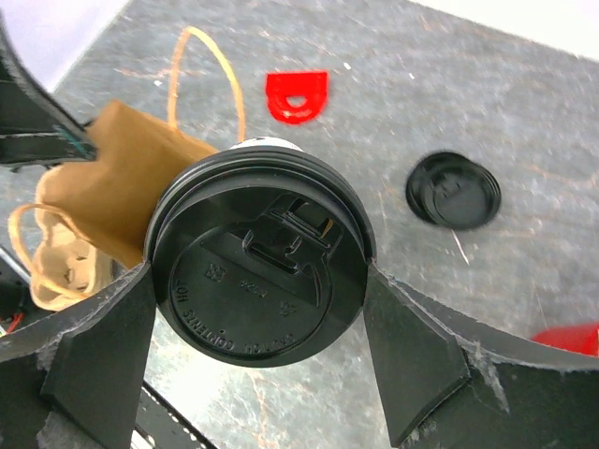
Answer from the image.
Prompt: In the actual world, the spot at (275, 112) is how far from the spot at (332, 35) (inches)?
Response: 6.5 inches

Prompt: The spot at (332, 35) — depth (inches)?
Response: 26.0 inches

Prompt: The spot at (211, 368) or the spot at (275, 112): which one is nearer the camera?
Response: The spot at (211, 368)

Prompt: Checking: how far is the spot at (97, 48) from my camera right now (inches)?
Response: 29.2 inches

